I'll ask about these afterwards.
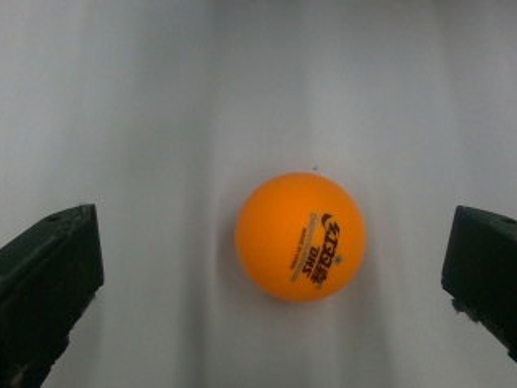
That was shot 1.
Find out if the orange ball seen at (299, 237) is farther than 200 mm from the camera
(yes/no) No
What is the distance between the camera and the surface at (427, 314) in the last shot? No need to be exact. 124 mm
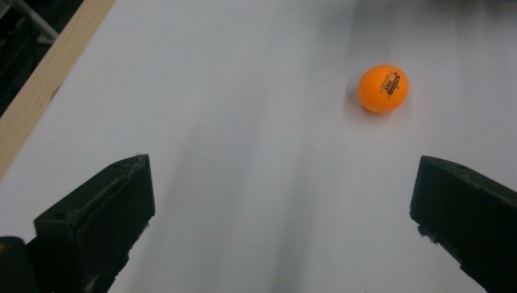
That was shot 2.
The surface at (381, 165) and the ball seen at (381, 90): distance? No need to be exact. 62 mm
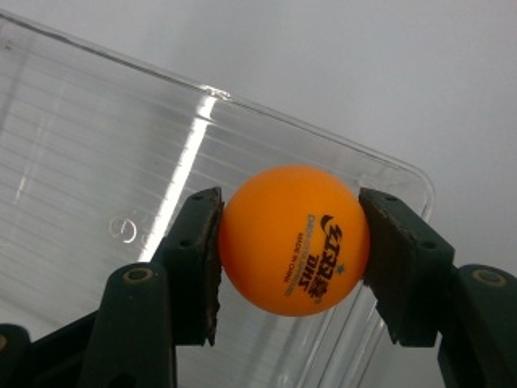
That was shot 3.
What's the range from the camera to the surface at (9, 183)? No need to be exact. 220 mm
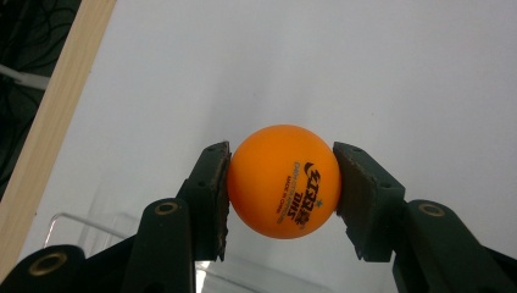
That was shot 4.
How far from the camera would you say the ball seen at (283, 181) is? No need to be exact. 70 mm
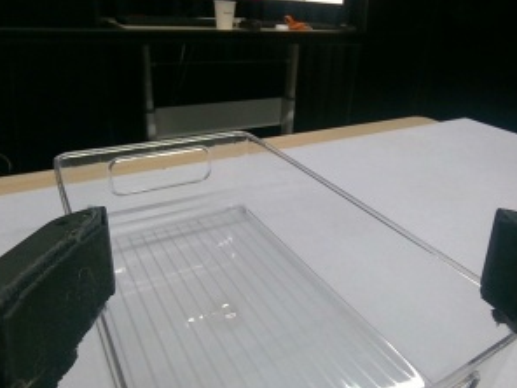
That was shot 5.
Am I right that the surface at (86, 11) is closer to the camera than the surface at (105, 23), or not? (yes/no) Yes
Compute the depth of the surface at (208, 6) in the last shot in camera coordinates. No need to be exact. 1572 mm
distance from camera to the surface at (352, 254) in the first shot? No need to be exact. 98 mm
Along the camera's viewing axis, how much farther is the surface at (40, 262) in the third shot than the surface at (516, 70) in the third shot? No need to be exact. 43 mm
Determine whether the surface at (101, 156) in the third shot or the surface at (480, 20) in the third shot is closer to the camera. The surface at (480, 20) in the third shot
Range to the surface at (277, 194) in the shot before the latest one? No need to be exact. 69 mm
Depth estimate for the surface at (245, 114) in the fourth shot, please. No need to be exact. 298 mm
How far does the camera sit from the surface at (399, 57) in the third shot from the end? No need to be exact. 183 mm
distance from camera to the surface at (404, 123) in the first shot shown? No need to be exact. 144 mm
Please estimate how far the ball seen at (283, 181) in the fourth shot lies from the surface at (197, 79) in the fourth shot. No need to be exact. 282 mm
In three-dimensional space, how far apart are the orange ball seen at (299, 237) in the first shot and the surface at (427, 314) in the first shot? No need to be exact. 64 mm
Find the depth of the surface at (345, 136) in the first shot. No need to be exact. 143 mm
